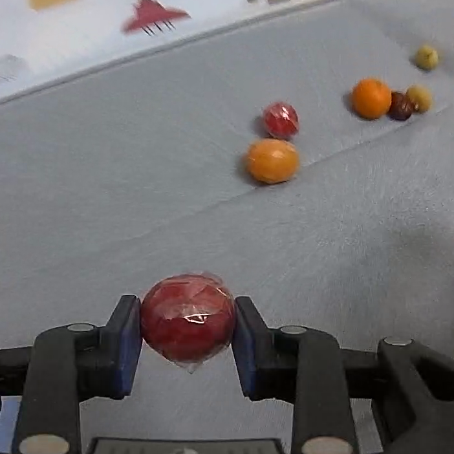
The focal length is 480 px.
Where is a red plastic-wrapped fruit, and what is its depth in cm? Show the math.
Position in the image: (187, 324)
Edge pixels: (187, 274), (187, 365)
Size in the image = 365 - 274 = 91 px
Actual size ≈ 2.6 cm
Depth = focal length * actual size / size in the image = 480 * 2.6 / 91 = 13.7 cm
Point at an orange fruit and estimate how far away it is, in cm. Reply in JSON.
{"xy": [271, 161], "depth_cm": 36.6}
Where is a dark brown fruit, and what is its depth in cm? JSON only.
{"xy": [401, 106], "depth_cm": 41.8}
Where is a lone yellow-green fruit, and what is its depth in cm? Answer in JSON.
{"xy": [427, 57], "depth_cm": 46.2}
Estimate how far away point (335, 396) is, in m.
0.075
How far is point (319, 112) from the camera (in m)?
0.431
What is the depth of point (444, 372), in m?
0.081
